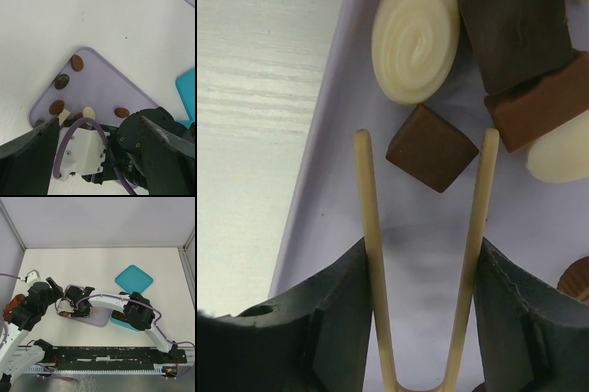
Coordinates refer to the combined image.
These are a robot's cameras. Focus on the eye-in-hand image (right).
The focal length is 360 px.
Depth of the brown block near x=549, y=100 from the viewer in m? 0.109 m.
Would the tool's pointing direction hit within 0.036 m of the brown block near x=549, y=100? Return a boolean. False
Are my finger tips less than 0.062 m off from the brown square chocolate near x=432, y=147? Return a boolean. True
